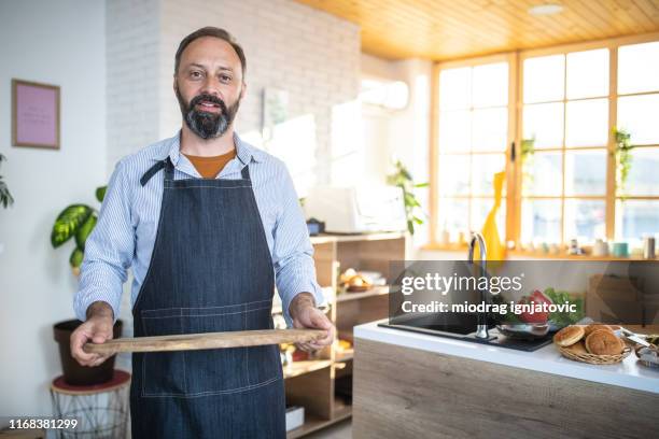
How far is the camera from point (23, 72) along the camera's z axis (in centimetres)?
354

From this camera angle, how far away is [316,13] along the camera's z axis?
4.75m

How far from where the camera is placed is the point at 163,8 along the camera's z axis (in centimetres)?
365

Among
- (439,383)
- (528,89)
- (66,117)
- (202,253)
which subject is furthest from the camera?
(528,89)

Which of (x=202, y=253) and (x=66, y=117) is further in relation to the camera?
(x=66, y=117)

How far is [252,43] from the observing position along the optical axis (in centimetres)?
421

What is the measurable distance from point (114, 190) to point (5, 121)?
2.19 meters

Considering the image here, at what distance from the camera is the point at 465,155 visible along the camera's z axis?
6438 millimetres

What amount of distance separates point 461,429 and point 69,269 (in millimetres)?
2706

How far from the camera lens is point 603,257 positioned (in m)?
5.42

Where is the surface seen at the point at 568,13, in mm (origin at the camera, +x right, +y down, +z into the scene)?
(1925, -1664, 4801)

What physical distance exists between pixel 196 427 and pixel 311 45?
11.9 ft

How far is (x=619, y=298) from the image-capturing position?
2.79 metres

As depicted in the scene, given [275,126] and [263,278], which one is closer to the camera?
[263,278]

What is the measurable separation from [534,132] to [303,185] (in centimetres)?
269

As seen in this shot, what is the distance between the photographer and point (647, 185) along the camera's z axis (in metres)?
5.39

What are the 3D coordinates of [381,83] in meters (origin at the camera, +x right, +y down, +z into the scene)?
(0.56, -1.47, 6.40)

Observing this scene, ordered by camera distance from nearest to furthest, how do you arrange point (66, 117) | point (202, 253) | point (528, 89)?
point (202, 253), point (66, 117), point (528, 89)

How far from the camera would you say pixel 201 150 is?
6.09ft

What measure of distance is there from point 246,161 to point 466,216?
4.89 meters

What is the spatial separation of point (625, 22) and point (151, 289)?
16.0ft

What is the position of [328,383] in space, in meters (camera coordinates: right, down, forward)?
(0.00, 1.12, 4.06)

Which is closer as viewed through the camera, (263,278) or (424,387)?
(263,278)
